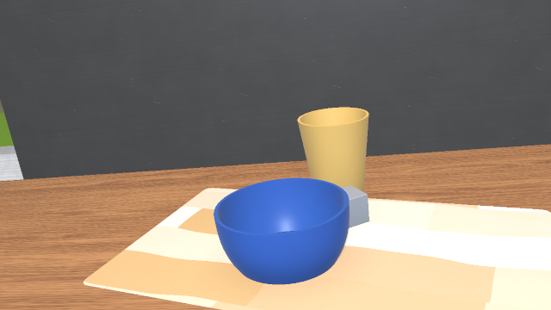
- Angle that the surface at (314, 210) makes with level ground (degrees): 75
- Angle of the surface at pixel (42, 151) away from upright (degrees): 0
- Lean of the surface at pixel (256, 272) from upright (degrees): 22
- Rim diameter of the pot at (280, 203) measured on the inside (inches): 4.9
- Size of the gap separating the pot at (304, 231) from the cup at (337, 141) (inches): 2.0
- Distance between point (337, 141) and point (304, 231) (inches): 6.7
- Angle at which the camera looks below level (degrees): 18
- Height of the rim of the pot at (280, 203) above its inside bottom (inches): 2.2
